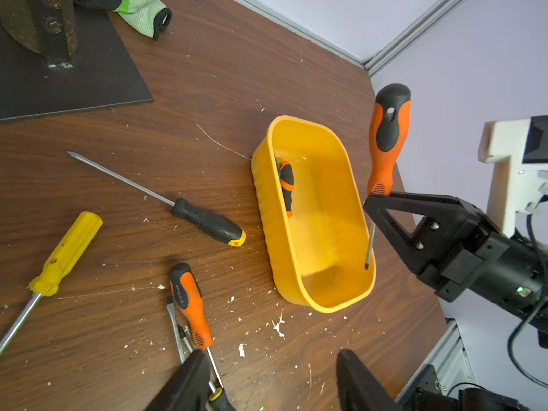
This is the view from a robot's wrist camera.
What's the z-distance of the surface at column 185, row 256 from the camera? Measure in centimeters.
about 25.2 centimetres

Camera-to-surface at column 392, row 143 range? Measure in centimeters.
about 21.4 centimetres

Which is closer to where the photo was taken from, the surface at column 480, row 243 or the surface at column 403, row 235?
the surface at column 480, row 243

what is distance of the surface at column 30, row 79 to the camera
Measure in centimeters.
about 21.4 centimetres

